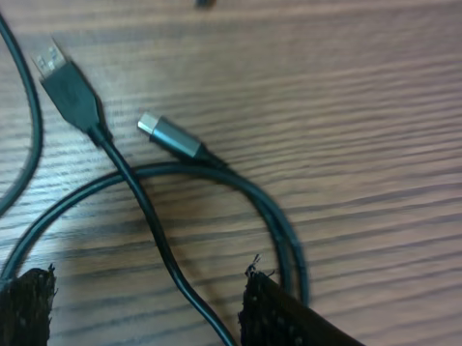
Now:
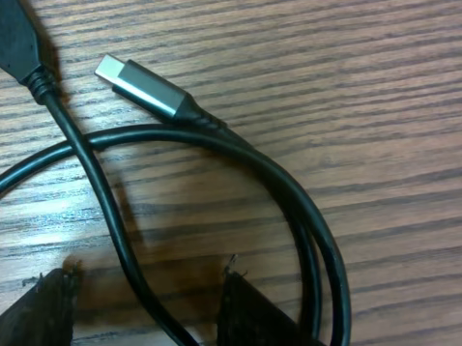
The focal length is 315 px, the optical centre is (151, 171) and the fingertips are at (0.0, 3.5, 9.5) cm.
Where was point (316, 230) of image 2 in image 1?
[287, 237]
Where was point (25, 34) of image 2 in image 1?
[87, 99]
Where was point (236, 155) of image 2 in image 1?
[234, 184]
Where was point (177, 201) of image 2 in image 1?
[191, 217]
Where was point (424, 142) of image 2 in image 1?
[358, 177]
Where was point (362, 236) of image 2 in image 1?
[318, 242]
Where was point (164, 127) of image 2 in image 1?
[184, 164]
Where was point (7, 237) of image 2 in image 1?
[66, 243]
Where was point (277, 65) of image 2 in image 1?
[262, 122]
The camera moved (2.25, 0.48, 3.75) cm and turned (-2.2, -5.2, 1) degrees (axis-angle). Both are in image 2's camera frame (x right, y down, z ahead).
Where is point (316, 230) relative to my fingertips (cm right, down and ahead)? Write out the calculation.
Same point in image 1: (287, 237)
Lens distortion: small
Corrected for the turn = (287, 237) rotated by (2.2, 5.2, -1) degrees = (322, 224)
Shift in x = 322 - 316 = 6 px, too small to triangulate
Estimated depth ≈ 9.4 cm
Right of the camera = (x - centre x) × depth / focal length = (316 - 151) × 9.4 / 315 = 4.9 cm
Down from the camera = (y - centre y) × depth / focal length = (230 - 171) × 9.4 / 315 = 1.8 cm
From the fingertips = (right, down, depth) - fingertips = (4.9, 1.8, 9.4) - (0.0, 3.5, 9.5) = (4.9, -1.7, -0.1) cm
Is that point where the fingertips would close? maybe
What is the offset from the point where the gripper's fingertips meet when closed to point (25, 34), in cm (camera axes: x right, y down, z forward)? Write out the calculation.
Same point in image 1: (87, 99)
Lens distortion: small
Corrected for the turn = (87, 99) rotated by (2.2, 5.2, -1) degrees = (115, 88)
Shift in x = 115 - 25 = 90 px
Pixels from centre = 115 - 151 = -36 px
Depth = (focal length × move right - pixels from centre × move ahead) / shift = (315 × 2.25 - (-36) × 3.75) / 90 = (708.75 - (-135)) / 90 = 843.75 / 90 = 9.4 cm
Right of the camera = (x - centre x) × depth / focal length = (25 - 151) × 9.4 / 315 = -3.8 cm
Down from the camera = (y - centre y) × depth / focal length = (34 - 171) × 9.4 / 315 = -4.1 cm
From the fingertips = (right, down, depth) - fingertips = (-3.8, -4.1, 9.4) - (0.0, 3.5, 9.5) = (-3.8, -7.6, -0.1) cm
Is that point where the fingertips would close? no
